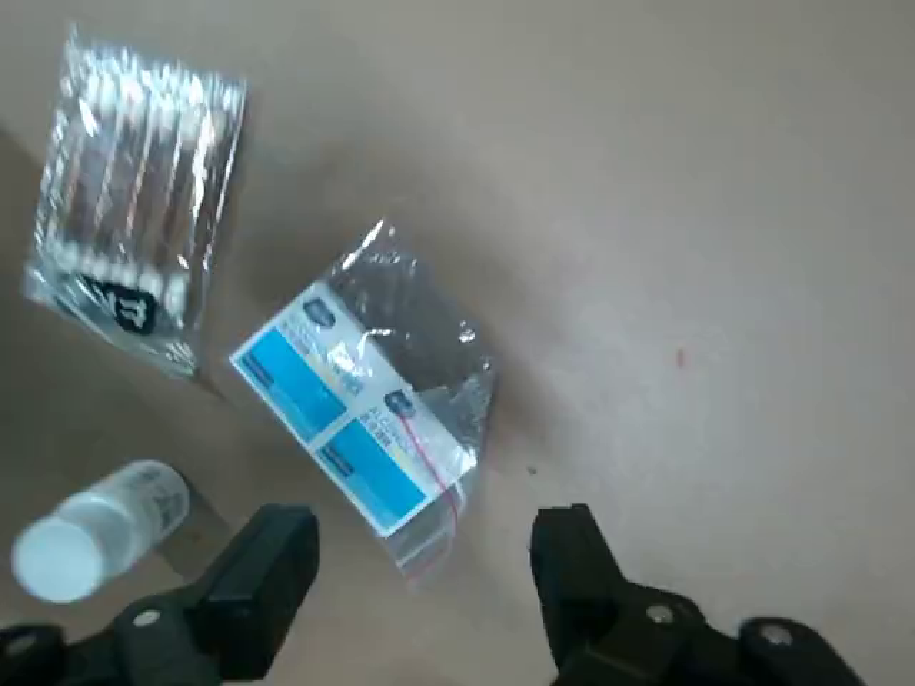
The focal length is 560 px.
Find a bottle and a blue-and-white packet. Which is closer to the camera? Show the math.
Bottle: pixel (93, 532), depth ≈ 19.4 cm
Blue-and-white packet: pixel (376, 406), depth ≈ 24.6 cm
Depths: 19.4 < 24.6
Closer to the camera: bottle
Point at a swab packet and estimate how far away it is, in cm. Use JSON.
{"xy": [135, 193], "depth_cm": 23.5}
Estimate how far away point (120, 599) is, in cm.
25.9
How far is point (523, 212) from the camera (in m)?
0.24
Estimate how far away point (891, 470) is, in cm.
24.9
